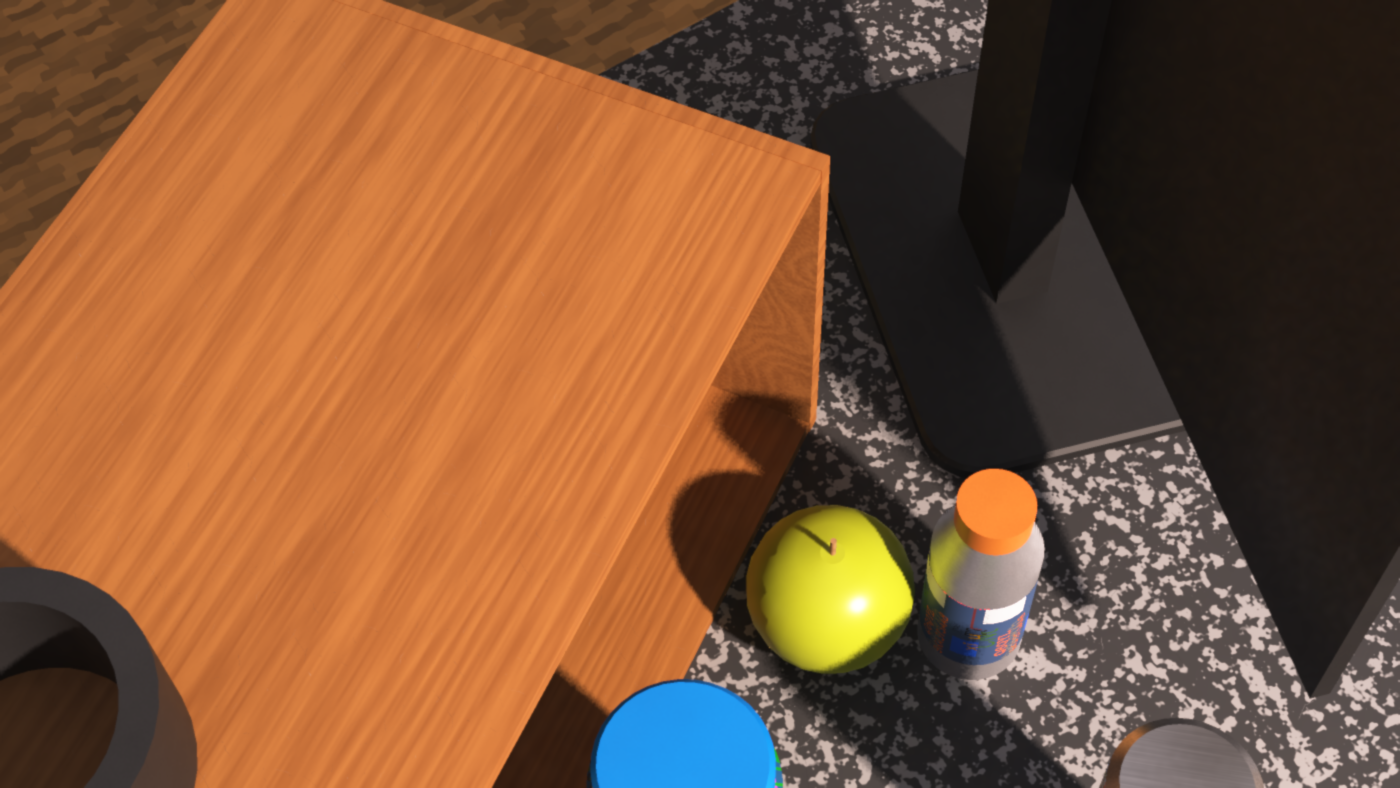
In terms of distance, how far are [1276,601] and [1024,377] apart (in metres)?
0.191

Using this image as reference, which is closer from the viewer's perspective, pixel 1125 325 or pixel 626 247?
pixel 626 247

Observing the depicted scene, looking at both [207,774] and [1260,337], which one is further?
[1260,337]

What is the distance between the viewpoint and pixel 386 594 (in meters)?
0.654

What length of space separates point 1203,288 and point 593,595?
259mm

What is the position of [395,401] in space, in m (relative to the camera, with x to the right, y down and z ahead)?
(-0.105, 0.003, 0.693)

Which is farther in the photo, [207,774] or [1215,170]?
[1215,170]

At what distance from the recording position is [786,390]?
2.889ft

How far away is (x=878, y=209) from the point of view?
954 millimetres

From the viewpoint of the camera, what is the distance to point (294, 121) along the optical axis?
29.93 inches

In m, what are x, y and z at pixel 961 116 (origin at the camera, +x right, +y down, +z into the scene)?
(0.128, -0.136, 0.982)

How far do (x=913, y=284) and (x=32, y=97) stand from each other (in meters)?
1.198

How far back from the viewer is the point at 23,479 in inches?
26.77

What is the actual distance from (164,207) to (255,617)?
17.5 cm

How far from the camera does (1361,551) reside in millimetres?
662

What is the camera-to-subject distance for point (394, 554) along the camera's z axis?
66.2 cm

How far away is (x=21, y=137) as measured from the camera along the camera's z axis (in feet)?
6.030

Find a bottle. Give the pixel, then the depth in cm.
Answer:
(981,576), 76.4 cm
